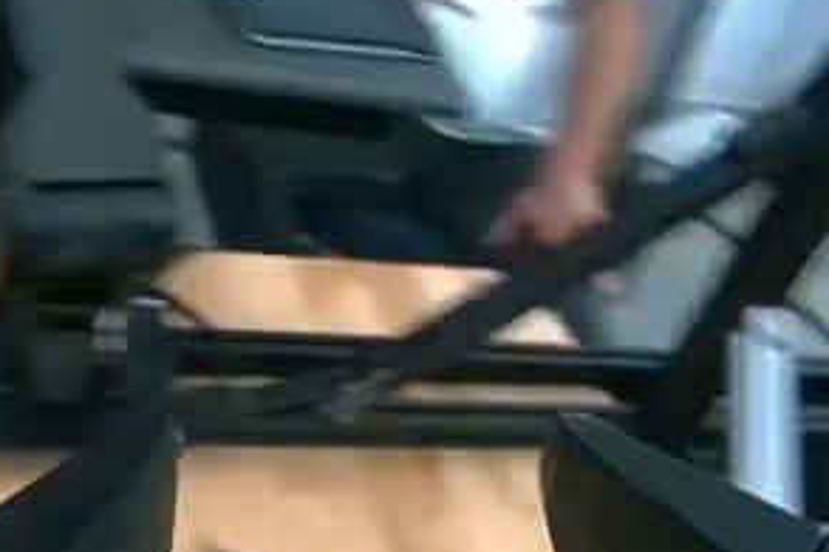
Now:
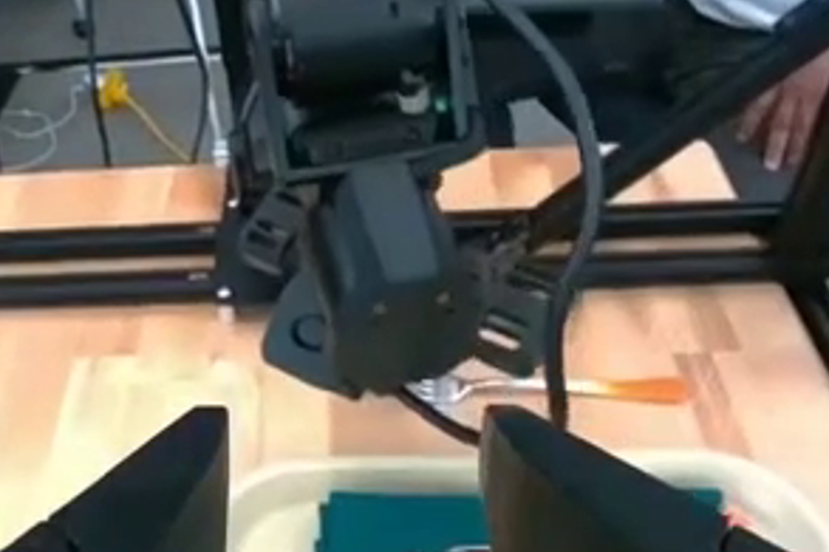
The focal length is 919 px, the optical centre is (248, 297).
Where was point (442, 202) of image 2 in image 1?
[243, 321]
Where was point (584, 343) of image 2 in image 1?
[451, 525]
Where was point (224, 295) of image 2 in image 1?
out of view
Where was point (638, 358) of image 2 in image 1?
[515, 547]
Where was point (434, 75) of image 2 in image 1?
moved
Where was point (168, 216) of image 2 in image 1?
out of view
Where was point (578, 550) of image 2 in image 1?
on the gripper
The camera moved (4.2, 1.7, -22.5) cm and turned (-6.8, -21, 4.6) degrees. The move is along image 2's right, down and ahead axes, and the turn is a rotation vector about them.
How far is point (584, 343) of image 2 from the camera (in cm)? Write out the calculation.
Match in image 1: (451, 525)
Lens distortion: small
Corrected for the turn = (451, 525) rotated by (6.8, 21, -4.6) degrees = (862, 405)
Parallax in x = 862 - 584 = 278 px
Pixels from centre = 862 - 248 = 614 px
Depth = (focal length * move right - pixels from centre * move ahead) / parallax = (919 * 4.2 - 614 * (-22.5)) / 278 = (3859.8 - (-13815)) / 278 = 17674.8 / 278 = 63.6 cm
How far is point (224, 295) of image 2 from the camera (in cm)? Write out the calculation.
Match in image 1: out of view, so can't triangulate
Depth ≈ 68.8 cm
